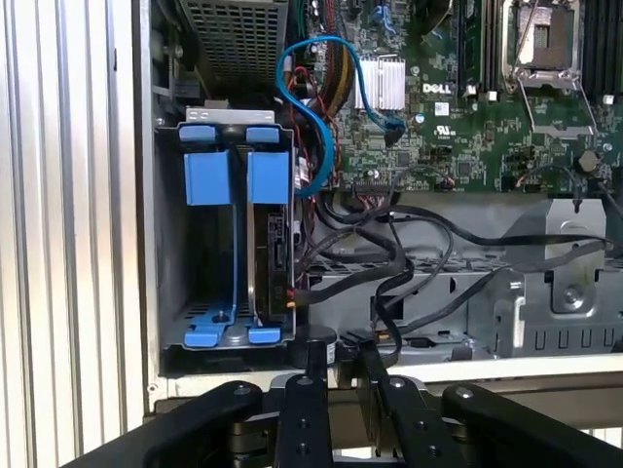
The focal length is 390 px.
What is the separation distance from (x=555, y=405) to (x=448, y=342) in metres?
0.068

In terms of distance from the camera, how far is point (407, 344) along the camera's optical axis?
0.261 m

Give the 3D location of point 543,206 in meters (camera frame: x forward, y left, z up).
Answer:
(0.287, -0.175, 0.025)

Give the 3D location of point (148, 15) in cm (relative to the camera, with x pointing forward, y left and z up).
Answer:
(17.4, 7.4, 10.2)

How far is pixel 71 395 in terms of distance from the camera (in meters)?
0.333

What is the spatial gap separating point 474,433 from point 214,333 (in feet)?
0.434

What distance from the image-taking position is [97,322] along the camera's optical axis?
1.095 feet

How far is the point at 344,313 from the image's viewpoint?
10.42 inches

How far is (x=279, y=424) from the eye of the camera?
0.090 metres

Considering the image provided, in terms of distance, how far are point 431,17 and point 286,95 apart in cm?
14.6

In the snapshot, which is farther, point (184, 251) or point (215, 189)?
point (184, 251)

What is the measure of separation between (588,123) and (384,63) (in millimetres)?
209

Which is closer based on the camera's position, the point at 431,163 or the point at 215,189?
the point at 215,189

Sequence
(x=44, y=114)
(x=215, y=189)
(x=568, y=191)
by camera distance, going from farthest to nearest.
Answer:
(x=568, y=191) → (x=44, y=114) → (x=215, y=189)

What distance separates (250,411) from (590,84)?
0.425 meters

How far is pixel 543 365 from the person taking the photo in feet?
0.688

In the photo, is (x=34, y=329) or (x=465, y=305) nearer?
(x=465, y=305)

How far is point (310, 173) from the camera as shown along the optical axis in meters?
0.278

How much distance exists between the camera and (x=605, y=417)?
0.217 m

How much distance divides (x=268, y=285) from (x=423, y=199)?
8.30 inches

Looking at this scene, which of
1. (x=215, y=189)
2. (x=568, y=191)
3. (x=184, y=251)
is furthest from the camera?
(x=568, y=191)

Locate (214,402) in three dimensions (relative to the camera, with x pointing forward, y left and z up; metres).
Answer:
(0.102, 0.026, -0.043)

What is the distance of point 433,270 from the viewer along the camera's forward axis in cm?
28.0
